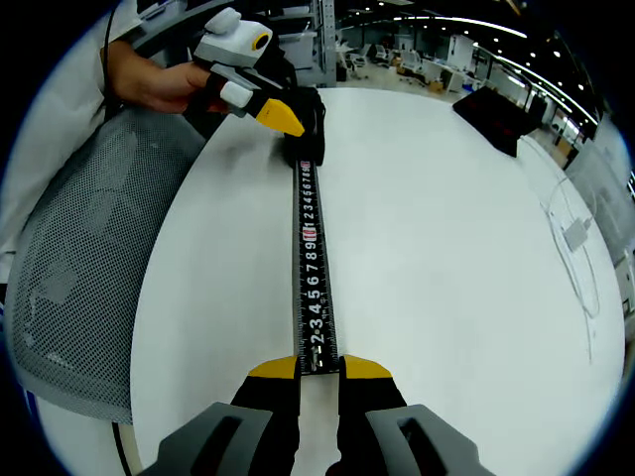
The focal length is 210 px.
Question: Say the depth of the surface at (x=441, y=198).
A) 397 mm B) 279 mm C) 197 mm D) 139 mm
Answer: C

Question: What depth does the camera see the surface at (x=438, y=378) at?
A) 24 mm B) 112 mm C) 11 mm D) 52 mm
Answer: B

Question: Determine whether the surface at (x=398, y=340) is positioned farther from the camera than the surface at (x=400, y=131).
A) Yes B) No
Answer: B

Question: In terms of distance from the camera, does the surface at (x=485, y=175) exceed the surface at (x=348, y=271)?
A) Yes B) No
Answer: A

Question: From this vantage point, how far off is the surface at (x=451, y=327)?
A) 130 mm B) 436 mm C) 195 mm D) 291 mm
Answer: A

